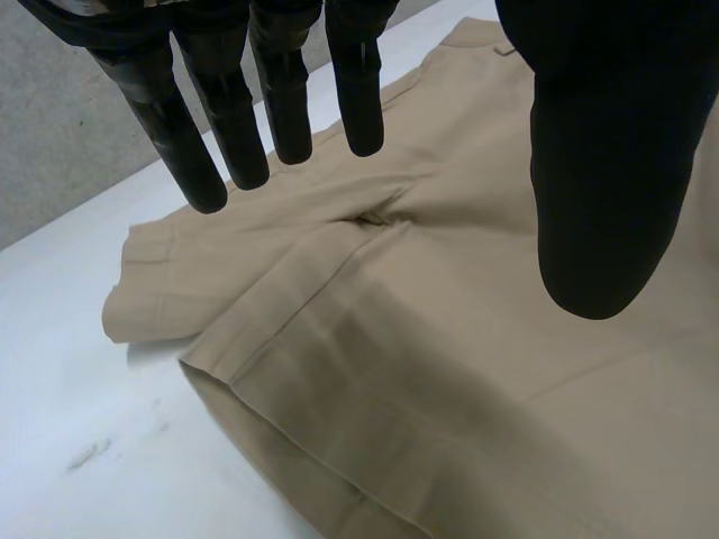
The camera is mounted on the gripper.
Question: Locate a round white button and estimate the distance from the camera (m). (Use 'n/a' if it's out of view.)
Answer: n/a

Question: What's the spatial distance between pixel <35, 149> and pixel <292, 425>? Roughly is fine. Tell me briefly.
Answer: Straight-line distance, pixel <35, 149> to pixel <292, 425>: 0.67 m.

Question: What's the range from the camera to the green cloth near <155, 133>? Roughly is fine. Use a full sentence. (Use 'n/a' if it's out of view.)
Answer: n/a

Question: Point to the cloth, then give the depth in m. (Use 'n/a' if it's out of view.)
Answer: <449, 371>, 0.22 m

